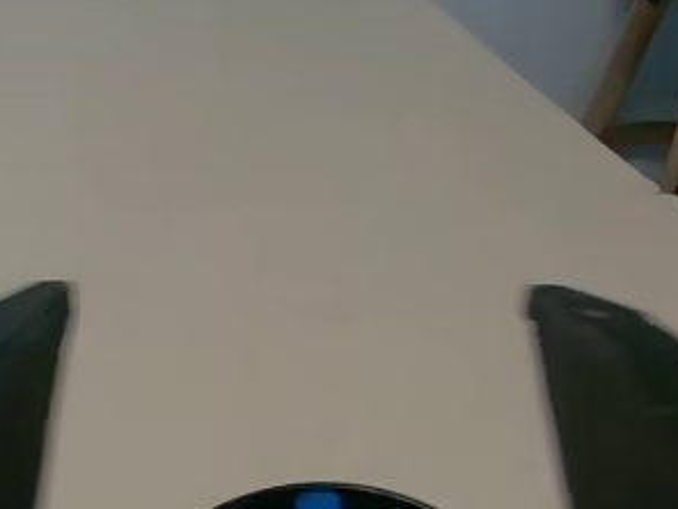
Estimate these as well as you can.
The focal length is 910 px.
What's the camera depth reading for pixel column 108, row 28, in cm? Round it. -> 75
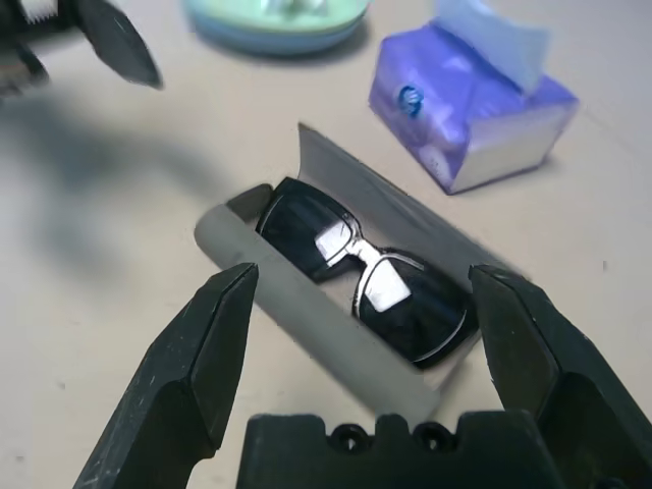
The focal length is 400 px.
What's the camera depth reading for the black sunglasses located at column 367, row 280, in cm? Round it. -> 21
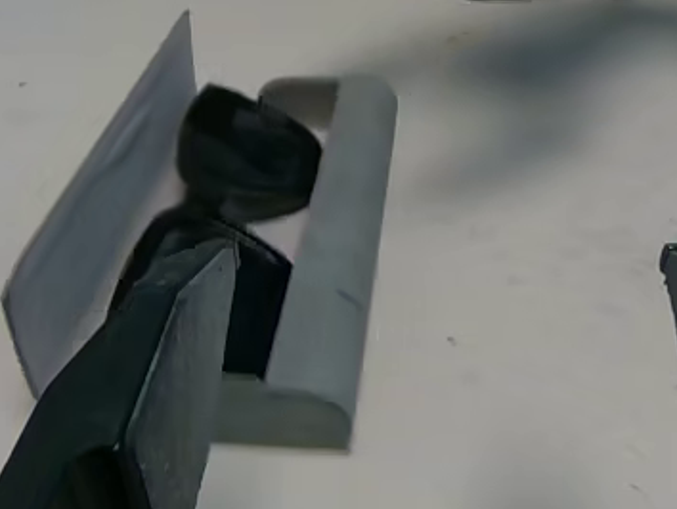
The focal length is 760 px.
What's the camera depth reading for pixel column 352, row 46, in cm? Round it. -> 36
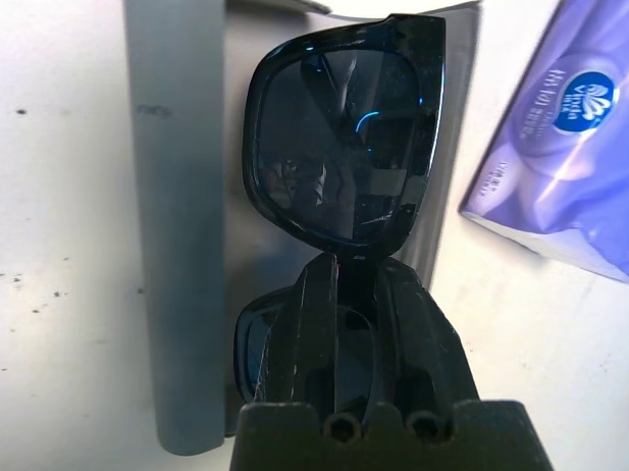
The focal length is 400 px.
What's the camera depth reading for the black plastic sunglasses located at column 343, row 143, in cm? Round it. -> 11
